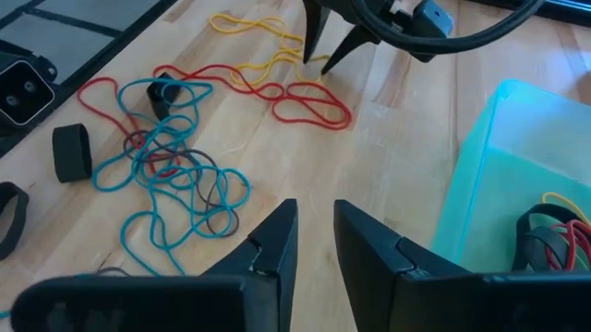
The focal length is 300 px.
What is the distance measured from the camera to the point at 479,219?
249 mm

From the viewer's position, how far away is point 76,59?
0.322 meters

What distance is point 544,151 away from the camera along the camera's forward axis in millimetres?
278

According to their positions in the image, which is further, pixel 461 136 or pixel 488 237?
pixel 461 136

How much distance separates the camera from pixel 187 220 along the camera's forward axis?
0.230 meters

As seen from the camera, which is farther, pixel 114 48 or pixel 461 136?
pixel 114 48

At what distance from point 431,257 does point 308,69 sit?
303 mm

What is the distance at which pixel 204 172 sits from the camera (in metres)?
0.253

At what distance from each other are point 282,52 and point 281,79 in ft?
0.160

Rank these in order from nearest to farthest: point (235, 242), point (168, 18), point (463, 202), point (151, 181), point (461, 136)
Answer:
point (463, 202) → point (235, 242) → point (151, 181) → point (461, 136) → point (168, 18)

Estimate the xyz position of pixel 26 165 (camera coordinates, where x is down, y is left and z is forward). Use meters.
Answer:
(0.001, 0.222, 0.246)

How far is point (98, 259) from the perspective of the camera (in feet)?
0.685

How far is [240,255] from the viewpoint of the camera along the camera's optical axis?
66mm

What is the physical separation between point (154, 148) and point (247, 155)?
0.082m

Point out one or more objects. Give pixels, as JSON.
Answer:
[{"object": "bin", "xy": [480, 185]}]

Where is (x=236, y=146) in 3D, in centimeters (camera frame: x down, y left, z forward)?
(-1.6, 5.2, 27.3)

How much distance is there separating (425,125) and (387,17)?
0.111m

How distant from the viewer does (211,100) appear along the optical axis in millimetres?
302
